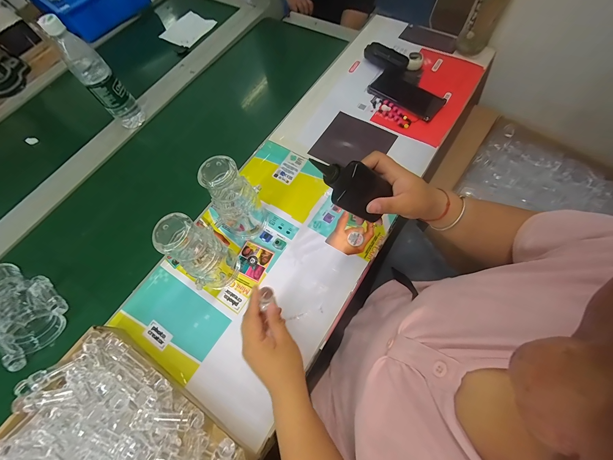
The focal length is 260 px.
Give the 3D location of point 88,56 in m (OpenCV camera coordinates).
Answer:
(-0.432, -0.344, 0.523)

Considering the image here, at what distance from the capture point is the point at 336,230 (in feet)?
1.646

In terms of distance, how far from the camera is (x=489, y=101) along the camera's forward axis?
33.82 inches

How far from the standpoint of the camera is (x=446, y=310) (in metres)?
0.298

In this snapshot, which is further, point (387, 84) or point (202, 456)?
point (387, 84)

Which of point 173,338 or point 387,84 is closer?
point 173,338

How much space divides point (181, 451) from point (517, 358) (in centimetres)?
44.9

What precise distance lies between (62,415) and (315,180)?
0.535m

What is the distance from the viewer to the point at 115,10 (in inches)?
32.19

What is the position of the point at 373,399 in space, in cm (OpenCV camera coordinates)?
(7.5, 18.8, 29.4)

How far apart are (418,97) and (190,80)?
23.32 inches

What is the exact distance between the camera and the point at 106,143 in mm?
646

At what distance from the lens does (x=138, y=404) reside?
1.178ft

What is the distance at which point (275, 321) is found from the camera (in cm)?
34.5

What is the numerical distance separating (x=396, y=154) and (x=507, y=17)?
40.4cm

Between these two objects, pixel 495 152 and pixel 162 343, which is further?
pixel 495 152

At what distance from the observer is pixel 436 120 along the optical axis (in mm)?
583

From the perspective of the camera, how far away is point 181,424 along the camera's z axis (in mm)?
351

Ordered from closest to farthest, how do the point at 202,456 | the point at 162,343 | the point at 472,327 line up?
the point at 472,327
the point at 202,456
the point at 162,343

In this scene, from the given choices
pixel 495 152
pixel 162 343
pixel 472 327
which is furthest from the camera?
pixel 495 152

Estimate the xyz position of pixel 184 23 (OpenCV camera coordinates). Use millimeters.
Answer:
(-382, -647, 829)

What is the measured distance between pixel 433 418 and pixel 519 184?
0.715 meters

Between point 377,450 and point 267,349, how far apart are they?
0.502 ft
